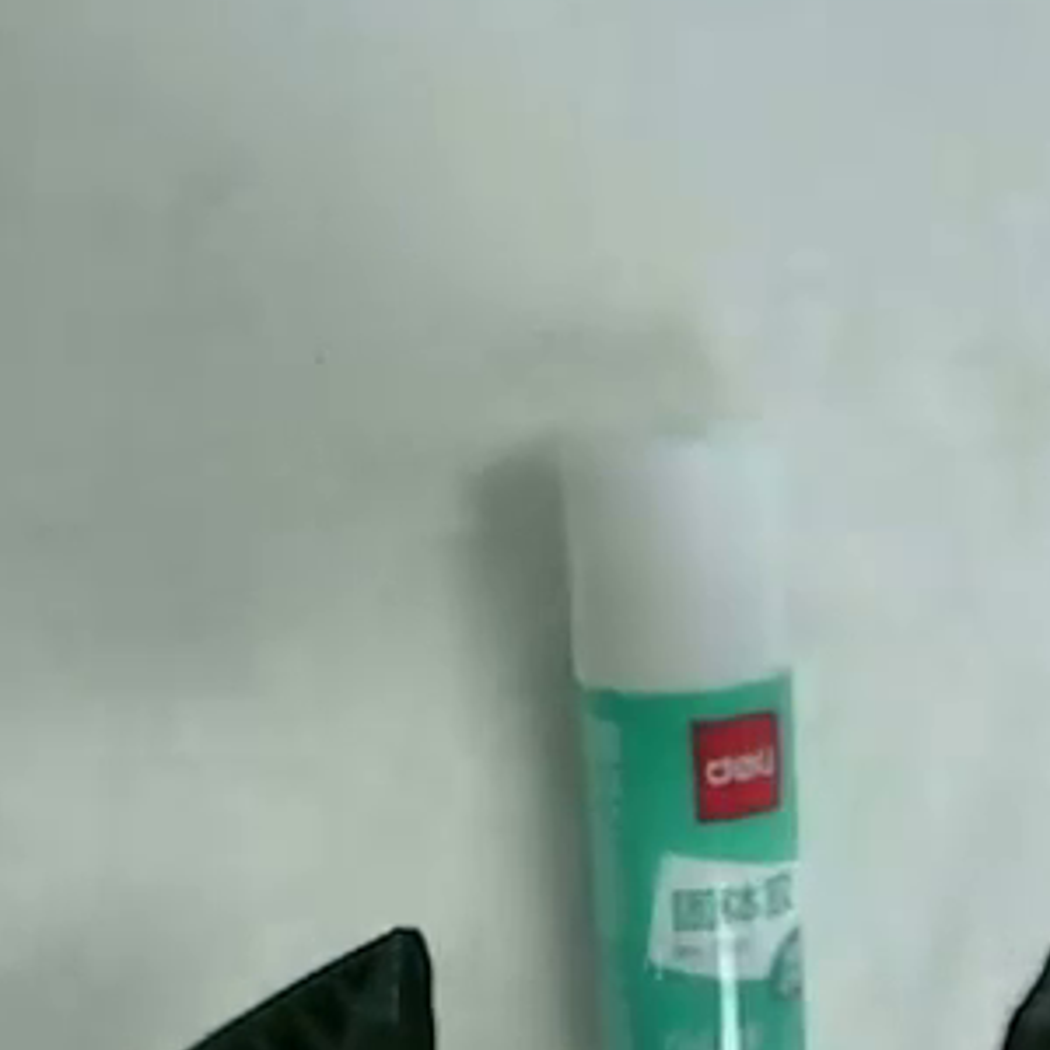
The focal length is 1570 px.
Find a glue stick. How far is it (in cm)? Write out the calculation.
Pixel: (673, 519)
Endpoints: (592, 876), (794, 862)
Size in pixels = sqrt((794 - 592)^2 + (876 - 862)^2) = 202 px
Real size: about 2.0 cm
Depth = focal length * real size / size in pixels = 1570 * 2.0 / 202 = 15.5 cm
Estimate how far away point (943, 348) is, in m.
0.154
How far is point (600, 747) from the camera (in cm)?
15.8
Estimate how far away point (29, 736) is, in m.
0.159
